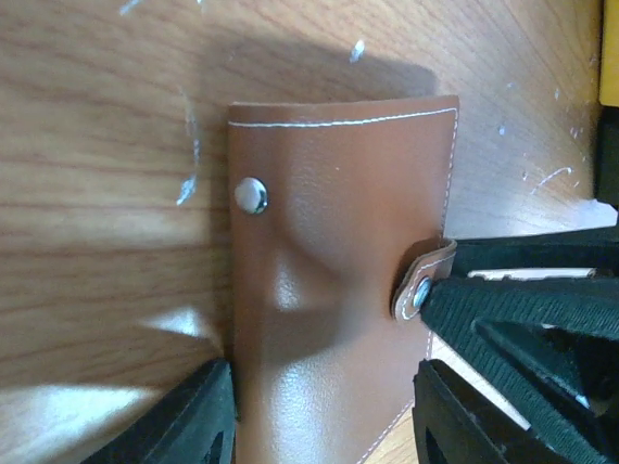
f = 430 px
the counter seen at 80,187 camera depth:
65 mm
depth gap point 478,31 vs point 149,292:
62 mm
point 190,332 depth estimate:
88 mm
